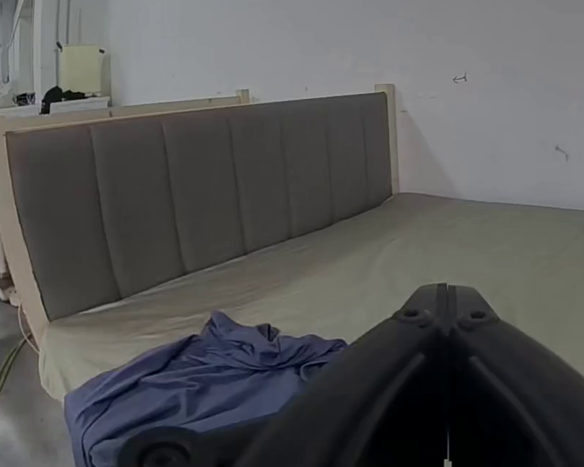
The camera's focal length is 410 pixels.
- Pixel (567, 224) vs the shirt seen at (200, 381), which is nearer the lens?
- the shirt seen at (200, 381)
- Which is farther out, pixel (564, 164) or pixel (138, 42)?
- pixel (138, 42)
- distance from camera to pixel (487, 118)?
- 110.9 centimetres
